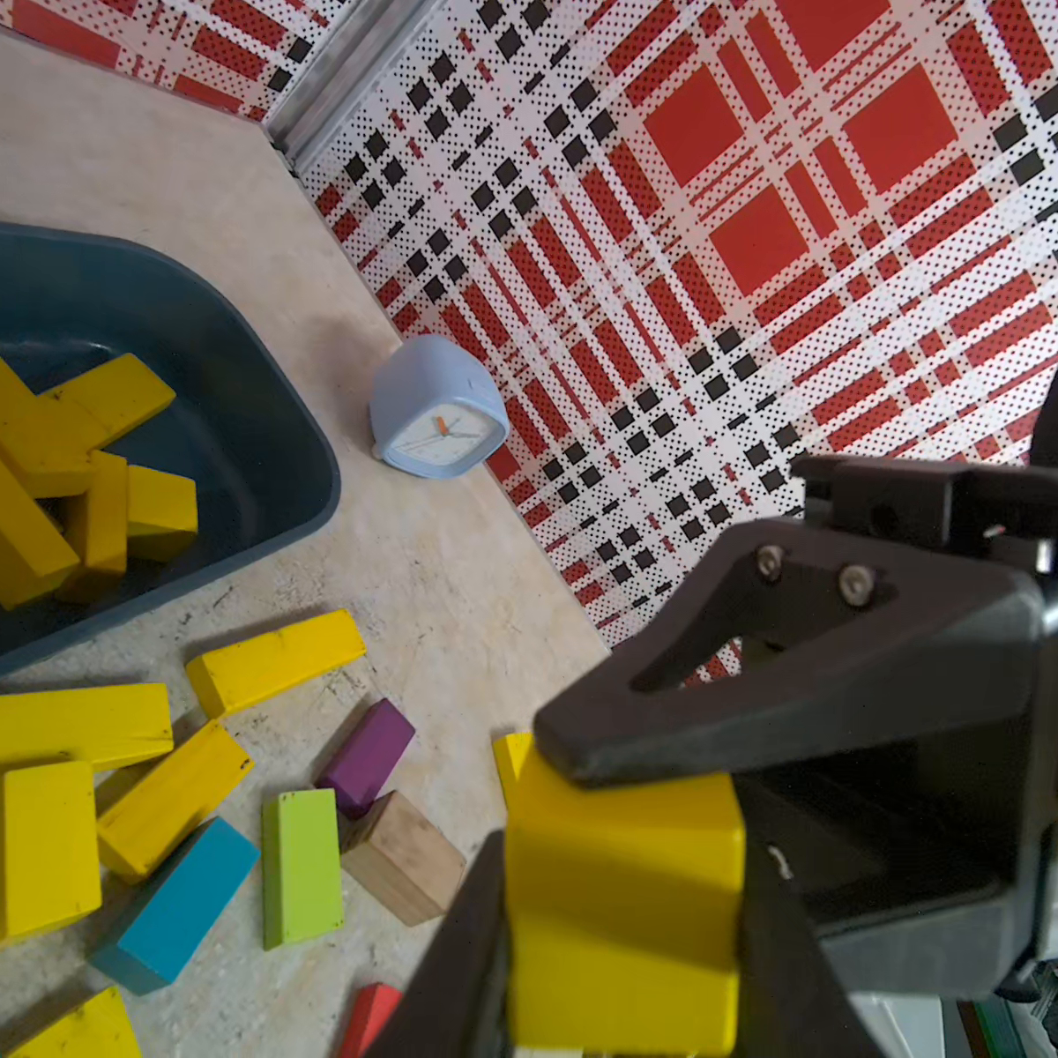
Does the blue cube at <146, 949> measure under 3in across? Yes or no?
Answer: Yes.
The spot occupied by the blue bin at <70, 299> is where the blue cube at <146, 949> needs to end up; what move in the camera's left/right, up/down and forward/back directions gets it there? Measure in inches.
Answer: Left 4.0in / up 9.7in / forward 3.2in.
